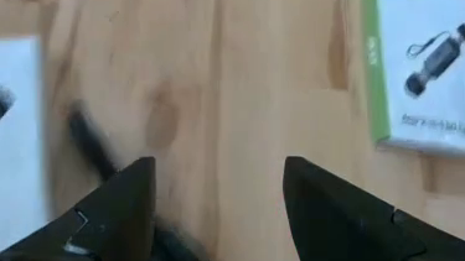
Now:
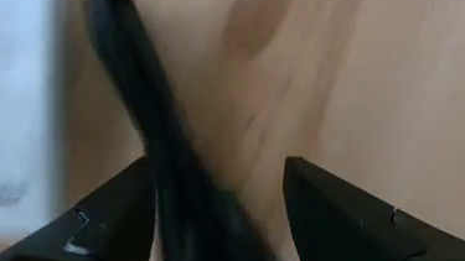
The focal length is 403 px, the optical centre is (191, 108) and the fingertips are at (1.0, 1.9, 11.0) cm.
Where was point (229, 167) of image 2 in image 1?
[165, 220]
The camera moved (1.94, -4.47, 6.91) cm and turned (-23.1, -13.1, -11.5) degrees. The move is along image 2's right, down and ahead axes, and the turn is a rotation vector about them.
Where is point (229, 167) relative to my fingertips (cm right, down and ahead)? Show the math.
Match in image 1: (165, 220)
Lens distortion: small
Corrected for the turn = (165, 220) rotated by (23.1, 13.1, 11.5) degrees = (253, 57)
Shift in y = 57 - 167 = -110 px
Pixels from centre = 57 - 108 = -51 px
Depth = (focal length · move down - pixels from centre · move ahead) / shift = (403 · (-4.47) - (-51) · 6.91) / (-110) = (-1801.41 - (-352.41)) / (-110) = -1449 / (-110) = 13.2 cm
Right of the camera = (x - centre x) · depth / focal length = (229 - 191) · 13.2 / 403 = 1.2 cm
Down from the camera = (y - centre y) · depth / focal length = (167 - 108) · 13.2 / 403 = 1.9 cm
Offset = (right, down, depth) - fingertips = (1.2, 1.9, 13.2) - (1.0, 1.9, 11.0) = (0.2, 0.0, 2.2) cm
If I closed now, would that point be between the fingertips? no
